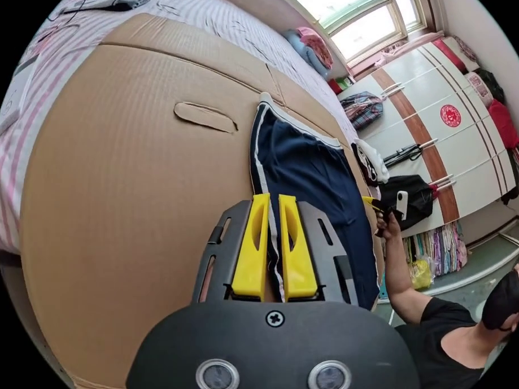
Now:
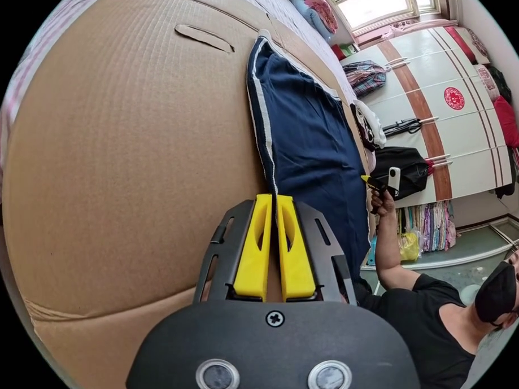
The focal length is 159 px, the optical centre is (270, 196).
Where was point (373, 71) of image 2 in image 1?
[370, 102]
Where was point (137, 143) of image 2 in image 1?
[157, 261]
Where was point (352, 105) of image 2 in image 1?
[353, 145]
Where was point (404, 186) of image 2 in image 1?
[411, 214]
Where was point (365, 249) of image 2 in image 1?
[373, 295]
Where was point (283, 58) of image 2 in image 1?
[286, 123]
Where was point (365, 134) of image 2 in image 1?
[368, 173]
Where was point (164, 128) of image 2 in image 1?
[178, 243]
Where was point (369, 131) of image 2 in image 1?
[371, 170]
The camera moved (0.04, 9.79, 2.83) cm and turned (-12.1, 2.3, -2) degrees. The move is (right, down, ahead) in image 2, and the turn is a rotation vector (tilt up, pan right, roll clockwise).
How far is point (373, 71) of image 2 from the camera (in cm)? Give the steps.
Same point in image 1: (370, 102)
Lens distortion: too large to triangulate
Depth ≈ 184.3 cm
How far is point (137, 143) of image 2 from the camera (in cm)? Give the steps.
Same point in image 1: (157, 261)
Lens distortion: too large to triangulate
Depth ≈ 13.1 cm
